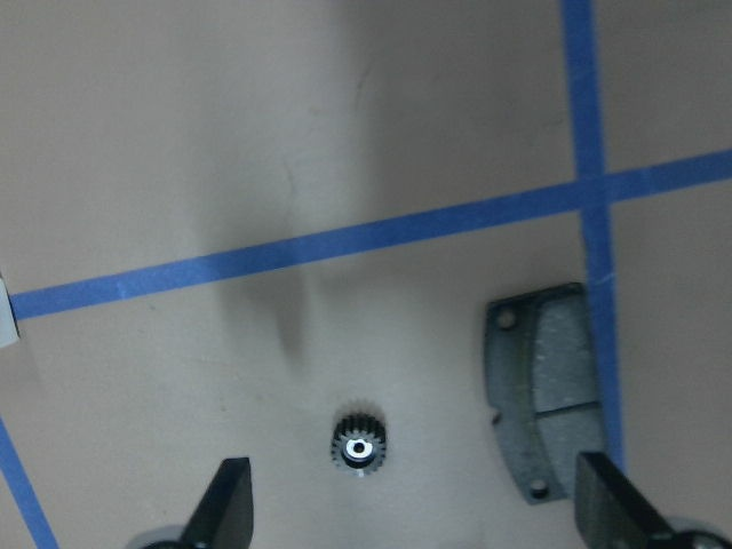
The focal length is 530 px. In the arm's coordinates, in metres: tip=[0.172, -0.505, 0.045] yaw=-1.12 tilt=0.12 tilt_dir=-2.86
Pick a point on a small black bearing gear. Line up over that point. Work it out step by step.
Small black bearing gear: pixel (359, 435)
Going straight down, the gripper lands at: (404, 397)
Error right in the picture ≈ -0.017 m
Error up in the picture ≈ -0.013 m
Picture right, in the arm's axes = (cos(yaw), sin(yaw)) = (cos(-1.12), sin(-1.12)) = (0.436, -0.900)
Picture up, in the arm's axes = (-sin(yaw), cos(yaw)) = (0.900, 0.436)
Move = error right × picture right + error up × picture up = -0.017 × (0.436, -0.900) + (-0.013) × (0.900, 0.436) = (-0.019, 0.010) m
Target = tip + move = (0.172, -0.505) + (-0.019, 0.010) = (0.153, -0.495) m
Length of the move = √((-0.019)² + 0.010²) = 0.021 m
Lined up to begin with (within 0.02 m)? 0.021 ≥ 0.02, so no
